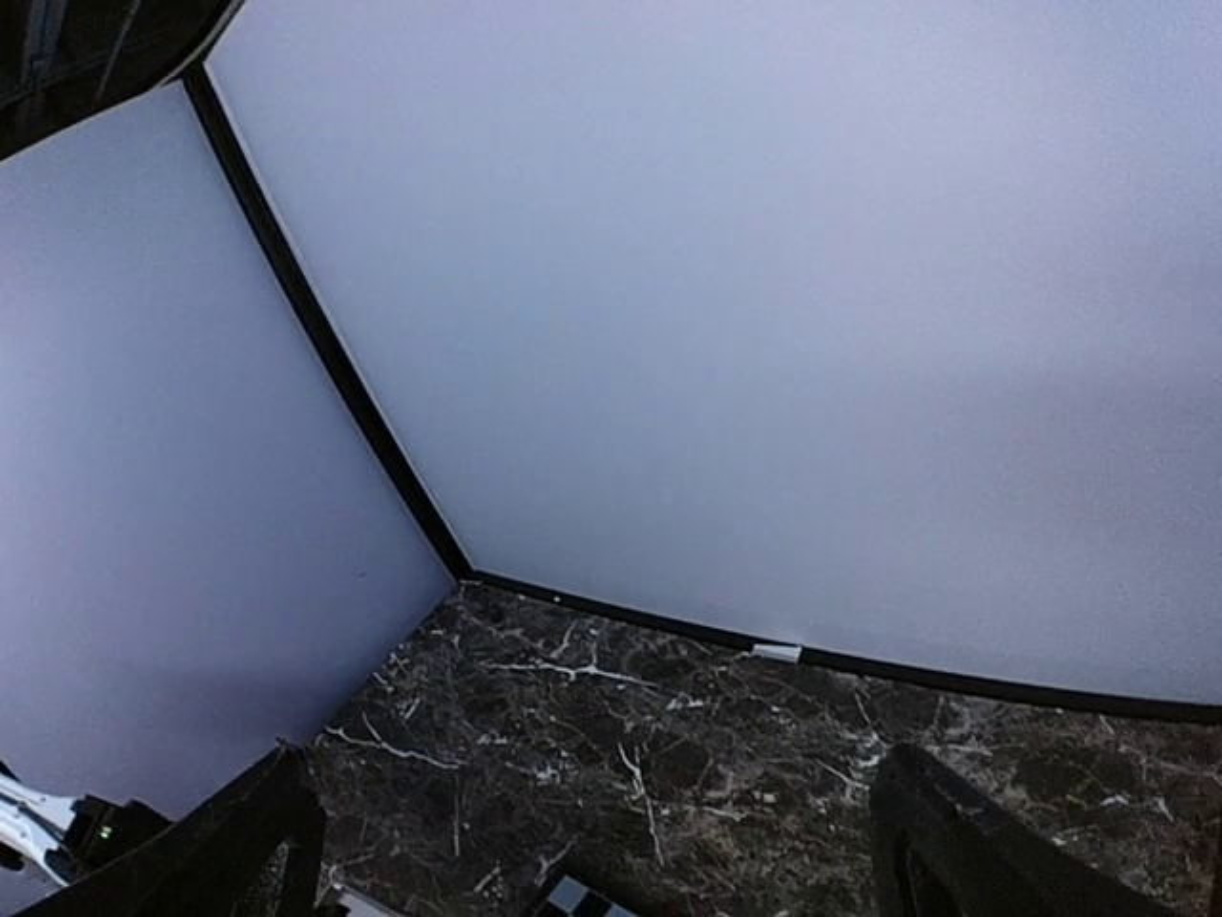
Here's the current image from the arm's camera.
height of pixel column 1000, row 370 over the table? 0.357 m.
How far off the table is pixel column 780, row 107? 0.570 m.
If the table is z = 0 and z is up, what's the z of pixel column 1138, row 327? 0.392 m.
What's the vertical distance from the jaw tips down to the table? 0.521 m.
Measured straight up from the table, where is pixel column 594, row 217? 0.519 m.
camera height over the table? 0.607 m.
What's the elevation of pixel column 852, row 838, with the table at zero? 0.000 m.
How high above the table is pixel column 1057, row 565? 0.163 m.
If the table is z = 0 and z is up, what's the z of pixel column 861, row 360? 0.365 m.
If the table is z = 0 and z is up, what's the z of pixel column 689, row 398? 0.330 m.
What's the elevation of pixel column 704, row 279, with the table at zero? 0.447 m.
